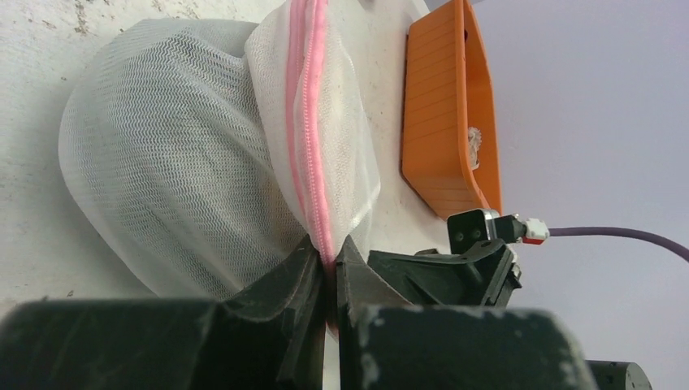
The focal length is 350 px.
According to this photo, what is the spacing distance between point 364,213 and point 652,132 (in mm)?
731

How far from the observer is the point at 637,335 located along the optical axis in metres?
0.590

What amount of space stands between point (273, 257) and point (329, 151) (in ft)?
0.154

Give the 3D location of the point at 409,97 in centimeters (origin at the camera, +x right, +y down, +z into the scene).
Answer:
(10.6, -16.4, 56.2)

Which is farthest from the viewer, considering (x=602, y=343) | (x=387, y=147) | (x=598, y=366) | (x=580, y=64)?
(x=580, y=64)

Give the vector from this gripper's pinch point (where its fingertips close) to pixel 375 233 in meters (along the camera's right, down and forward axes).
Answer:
(0.046, 0.025, 0.287)

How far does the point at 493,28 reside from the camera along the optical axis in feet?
2.642

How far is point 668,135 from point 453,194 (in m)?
0.425

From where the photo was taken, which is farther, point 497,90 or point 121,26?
point 497,90

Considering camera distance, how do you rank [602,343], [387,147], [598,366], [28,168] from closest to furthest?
[28,168] < [598,366] < [387,147] < [602,343]

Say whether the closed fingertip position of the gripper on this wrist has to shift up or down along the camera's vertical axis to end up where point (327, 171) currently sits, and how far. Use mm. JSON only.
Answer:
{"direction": "up", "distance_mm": 26}

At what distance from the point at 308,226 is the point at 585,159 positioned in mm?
737

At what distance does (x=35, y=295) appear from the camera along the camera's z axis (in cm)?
15.0

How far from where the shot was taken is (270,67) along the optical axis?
0.403 ft

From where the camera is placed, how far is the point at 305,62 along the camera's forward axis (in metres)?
0.114

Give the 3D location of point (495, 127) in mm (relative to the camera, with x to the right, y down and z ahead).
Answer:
(316, -149, 725)

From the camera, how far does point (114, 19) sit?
0.192 meters

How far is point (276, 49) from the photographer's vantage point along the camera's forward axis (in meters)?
0.124

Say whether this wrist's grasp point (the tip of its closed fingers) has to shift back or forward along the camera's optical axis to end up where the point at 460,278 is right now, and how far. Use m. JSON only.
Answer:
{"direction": "forward", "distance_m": 0.082}

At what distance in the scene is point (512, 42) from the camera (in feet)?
2.551

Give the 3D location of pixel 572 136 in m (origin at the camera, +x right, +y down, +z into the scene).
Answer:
(0.453, -0.125, 0.687)

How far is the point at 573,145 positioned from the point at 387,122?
0.424 metres

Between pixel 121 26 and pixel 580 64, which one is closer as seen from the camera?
pixel 121 26

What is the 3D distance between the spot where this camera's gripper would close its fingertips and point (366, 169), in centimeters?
3.4

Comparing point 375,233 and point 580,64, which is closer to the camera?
point 375,233

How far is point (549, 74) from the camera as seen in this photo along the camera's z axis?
0.725 metres

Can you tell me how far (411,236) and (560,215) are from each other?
1.129 ft
